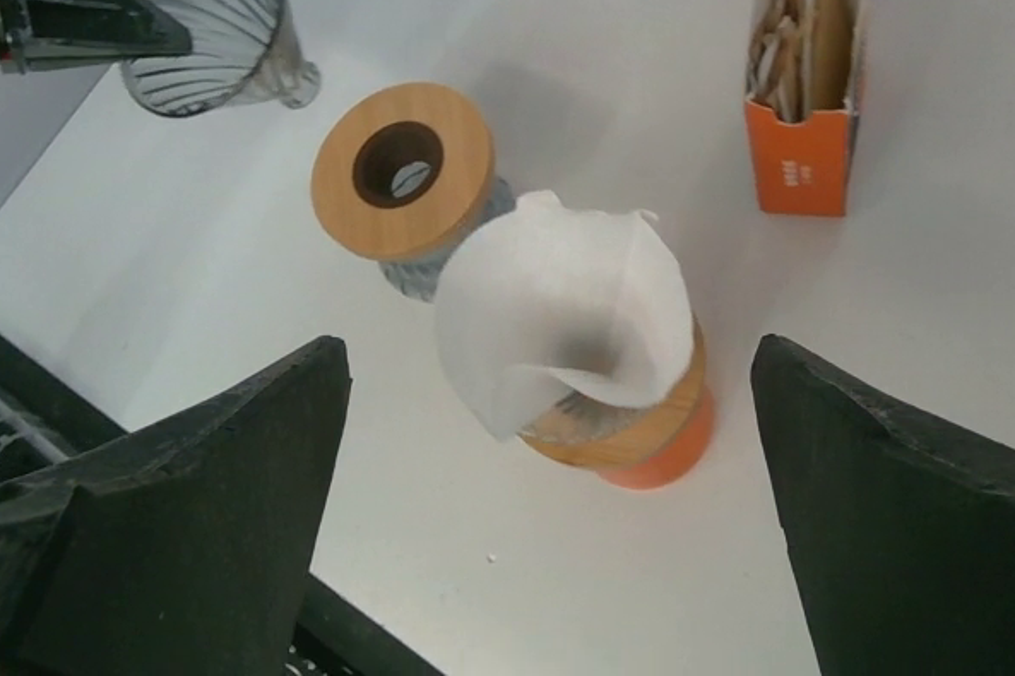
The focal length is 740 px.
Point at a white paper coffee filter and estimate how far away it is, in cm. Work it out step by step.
Position in the image: (565, 317)
Opposite edges: (436, 333), (682, 280)
Size in the image = sqrt((682 - 436)**2 + (333 - 280)**2) = 252 px
Physical size ~ 9.7 cm
Depth = focal length * physical size / size in the image = 740 * 9.7 / 252 = 28.5 cm
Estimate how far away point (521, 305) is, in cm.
29.7
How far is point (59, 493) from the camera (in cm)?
7.2
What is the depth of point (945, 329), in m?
0.44
